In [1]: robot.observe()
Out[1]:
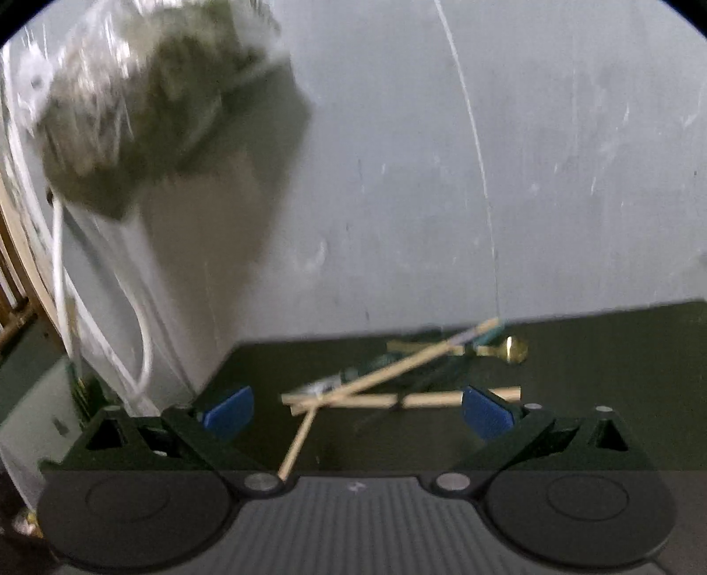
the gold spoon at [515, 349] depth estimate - 30.4 centimetres
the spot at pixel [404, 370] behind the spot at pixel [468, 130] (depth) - 7.8 centimetres
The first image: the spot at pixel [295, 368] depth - 38.9 centimetres
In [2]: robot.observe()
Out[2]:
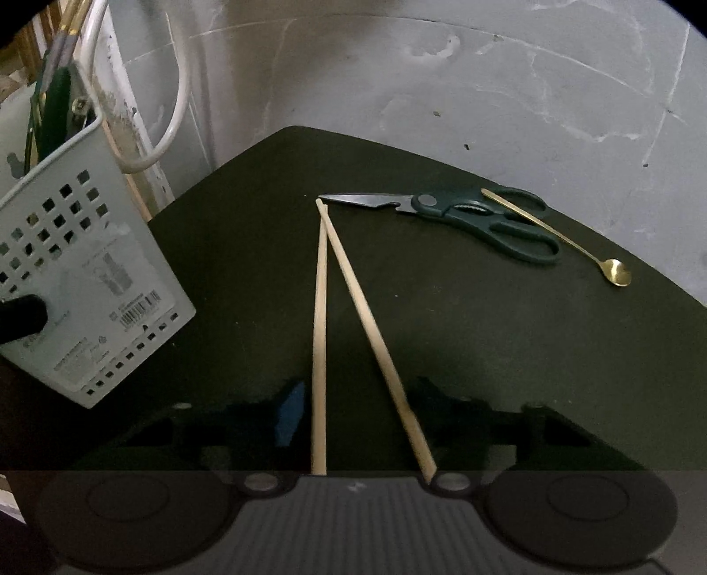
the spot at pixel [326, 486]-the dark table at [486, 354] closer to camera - the spot at pixel [326, 486]
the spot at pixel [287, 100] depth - 33.3 centimetres
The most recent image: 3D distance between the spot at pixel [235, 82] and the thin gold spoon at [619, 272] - 48.5 centimetres
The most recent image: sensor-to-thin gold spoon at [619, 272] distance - 20.2 centimetres
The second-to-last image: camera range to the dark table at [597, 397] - 22.4 centimetres
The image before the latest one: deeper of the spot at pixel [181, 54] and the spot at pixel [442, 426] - the spot at pixel [442, 426]
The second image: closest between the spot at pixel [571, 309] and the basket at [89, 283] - the basket at [89, 283]
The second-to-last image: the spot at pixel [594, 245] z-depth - 27.1 centimetres
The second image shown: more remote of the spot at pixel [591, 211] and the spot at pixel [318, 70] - the spot at pixel [318, 70]
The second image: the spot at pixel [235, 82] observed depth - 34.5 centimetres
